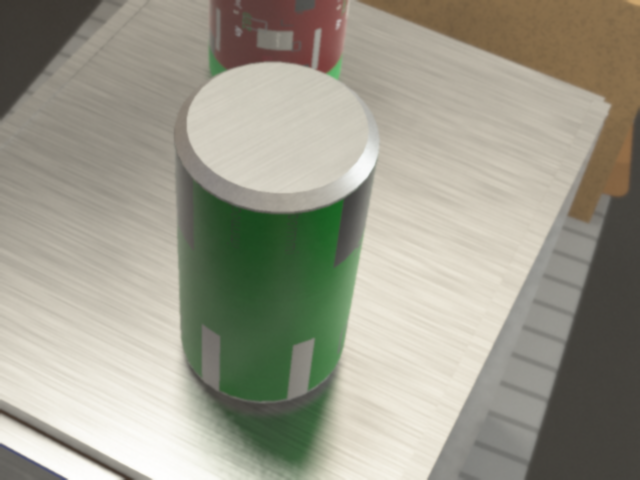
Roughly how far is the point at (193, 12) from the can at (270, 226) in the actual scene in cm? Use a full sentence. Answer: distance from the point at (193, 12) to the can at (270, 226) is roughly 26.0 centimeters
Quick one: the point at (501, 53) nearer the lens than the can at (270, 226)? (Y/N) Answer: N
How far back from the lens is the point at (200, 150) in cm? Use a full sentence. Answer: The distance from the camera to the point at (200, 150) is 33.9 centimeters.
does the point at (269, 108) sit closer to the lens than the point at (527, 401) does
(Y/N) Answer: Y
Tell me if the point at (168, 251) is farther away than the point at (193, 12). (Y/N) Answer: N
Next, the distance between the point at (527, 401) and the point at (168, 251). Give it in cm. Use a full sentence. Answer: A straight line from the point at (527, 401) to the point at (168, 251) would be 41.3 centimeters long.
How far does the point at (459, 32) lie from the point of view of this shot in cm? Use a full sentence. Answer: From where the picture was taken, the point at (459, 32) is about 82.3 centimeters away.
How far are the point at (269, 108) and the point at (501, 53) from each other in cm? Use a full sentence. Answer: The estimated distance from the point at (501, 53) to the point at (269, 108) is 50.3 centimeters.
